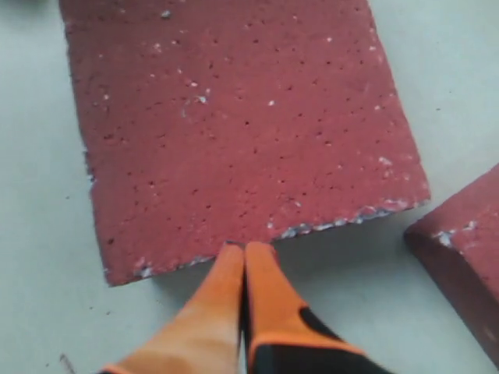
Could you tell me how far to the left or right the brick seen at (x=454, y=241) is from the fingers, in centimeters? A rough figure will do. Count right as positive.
+7
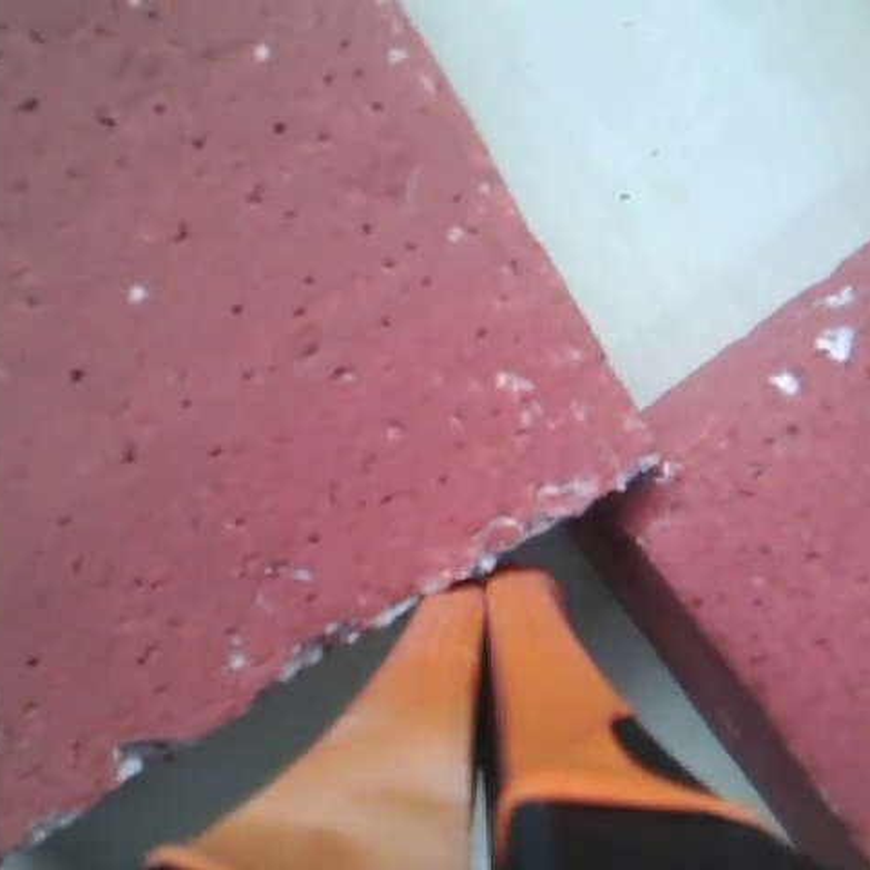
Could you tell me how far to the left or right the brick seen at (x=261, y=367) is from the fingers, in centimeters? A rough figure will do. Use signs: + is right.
-3
